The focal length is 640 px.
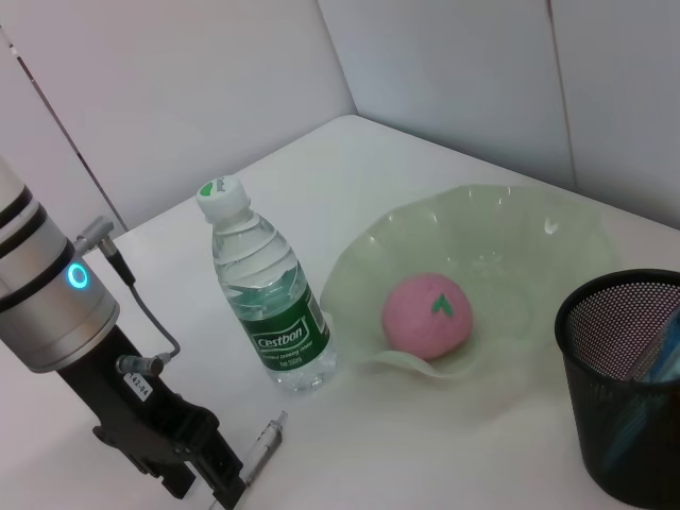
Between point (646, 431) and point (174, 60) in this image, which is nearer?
point (646, 431)

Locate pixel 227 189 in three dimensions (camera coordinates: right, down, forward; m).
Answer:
(-0.078, -0.044, 0.422)

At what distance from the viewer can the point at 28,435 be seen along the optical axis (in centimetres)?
57.8

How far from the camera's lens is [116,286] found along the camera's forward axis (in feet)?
2.46

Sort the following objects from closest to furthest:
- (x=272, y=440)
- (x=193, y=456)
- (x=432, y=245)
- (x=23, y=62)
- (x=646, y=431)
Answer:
(x=646, y=431) < (x=193, y=456) < (x=272, y=440) < (x=432, y=245) < (x=23, y=62)

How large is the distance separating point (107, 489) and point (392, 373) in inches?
9.15

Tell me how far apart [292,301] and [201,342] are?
0.593ft

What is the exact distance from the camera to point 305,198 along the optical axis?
77.6cm

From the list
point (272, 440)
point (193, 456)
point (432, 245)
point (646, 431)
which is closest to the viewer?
point (646, 431)

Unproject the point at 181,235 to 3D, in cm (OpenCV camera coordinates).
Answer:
(-20.7, -2.7, 80.3)

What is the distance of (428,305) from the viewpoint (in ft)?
1.51

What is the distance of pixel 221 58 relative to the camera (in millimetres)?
856

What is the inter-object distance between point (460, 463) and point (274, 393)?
0.559 feet

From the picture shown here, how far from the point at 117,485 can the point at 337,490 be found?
0.599 feet

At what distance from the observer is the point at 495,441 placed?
41.4 centimetres

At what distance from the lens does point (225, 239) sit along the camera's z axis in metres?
0.44

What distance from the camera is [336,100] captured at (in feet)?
3.11

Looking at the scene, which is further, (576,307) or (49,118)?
(49,118)

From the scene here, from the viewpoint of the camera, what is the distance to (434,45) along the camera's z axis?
2.324ft

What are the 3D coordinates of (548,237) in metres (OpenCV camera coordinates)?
(0.161, -0.015, 0.515)

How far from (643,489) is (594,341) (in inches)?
3.13

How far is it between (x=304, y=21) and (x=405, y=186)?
31.7 cm

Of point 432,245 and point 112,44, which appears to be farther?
point 112,44
